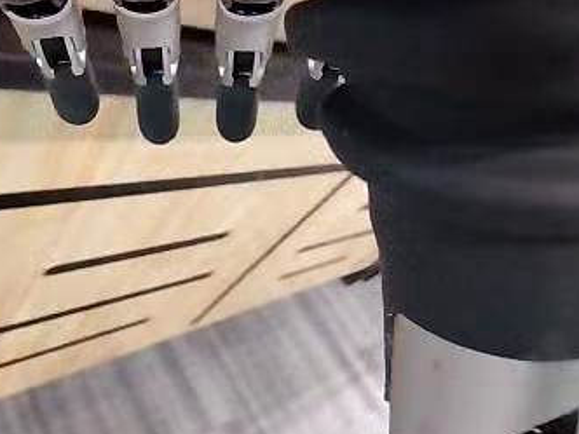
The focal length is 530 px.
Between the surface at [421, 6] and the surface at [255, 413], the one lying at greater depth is the surface at [255, 413].
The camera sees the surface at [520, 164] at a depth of 7 cm.
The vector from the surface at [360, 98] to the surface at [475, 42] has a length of 2 cm.
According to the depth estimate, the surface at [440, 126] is 7 cm from the camera.
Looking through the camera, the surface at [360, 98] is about 8 cm away.
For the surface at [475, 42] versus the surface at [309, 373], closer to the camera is the surface at [475, 42].
